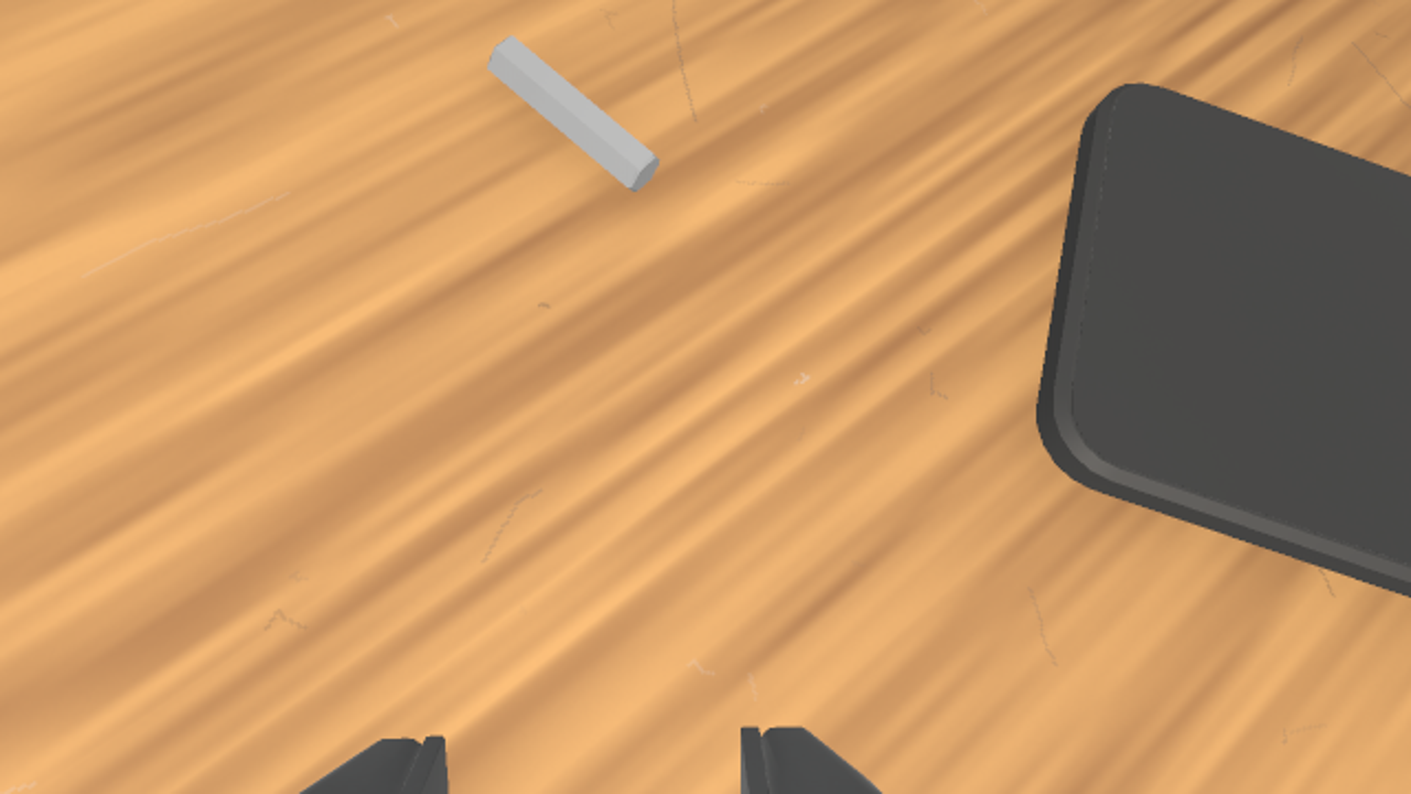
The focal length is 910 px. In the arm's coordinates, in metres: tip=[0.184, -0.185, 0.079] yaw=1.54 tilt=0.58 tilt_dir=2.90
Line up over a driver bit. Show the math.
Driver bit: pixel (572, 113)
Going straight down, the gripper lands at: (592, 783)
Gap right in the image ~ -0.004 m
Gap up in the image ~ 0.094 m
Image right, in the arm's axes = (cos(yaw), sin(yaw)) = (cos(1.54), sin(1.54)) = (0.031, 1.000)
Image up, in the arm's axes = (-sin(yaw), cos(yaw)) = (-1.000, 0.031)
Move = gap right * image right + gap up * image up = -0.004 * (0.031, 1.000) + 0.094 * (-1.000, 0.031) = (-0.094, -0.001) m
New position = tip + move = (0.184, -0.185) + (-0.094, -0.001) = (0.090, -0.186) m
Length of the move = sqrt((-0.094)**2 + (-0.001)**2) = 0.094 m
Already lined up (within 0.02 m)? 0.094 >= 0.02, so no
